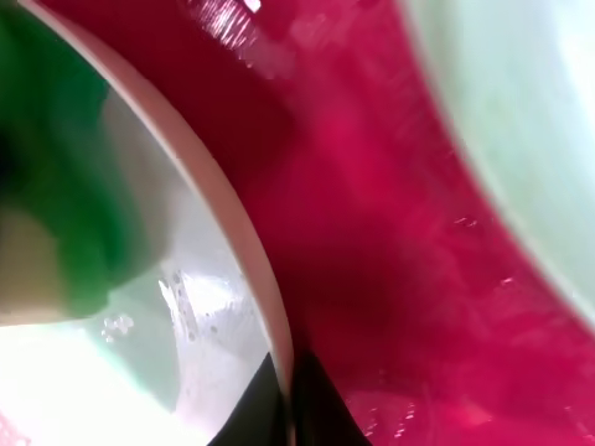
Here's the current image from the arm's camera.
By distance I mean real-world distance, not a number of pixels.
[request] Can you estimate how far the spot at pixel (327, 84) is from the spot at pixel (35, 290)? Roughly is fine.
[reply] Approx. 9 cm
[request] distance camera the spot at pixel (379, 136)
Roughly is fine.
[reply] Approx. 7 cm
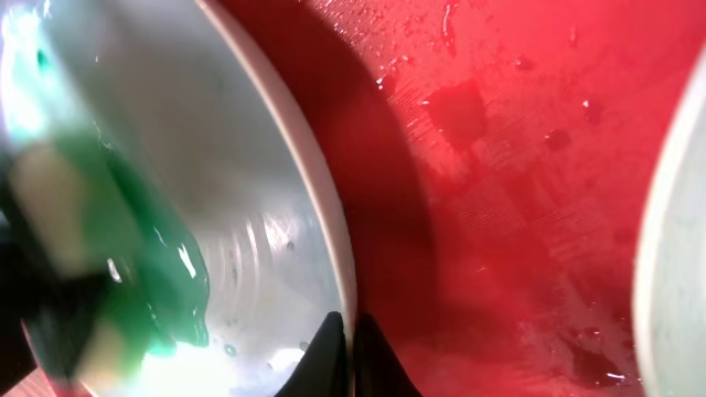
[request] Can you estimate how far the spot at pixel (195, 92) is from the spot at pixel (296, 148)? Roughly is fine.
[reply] Approx. 3 cm
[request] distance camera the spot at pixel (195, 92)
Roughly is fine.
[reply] Approx. 9 cm
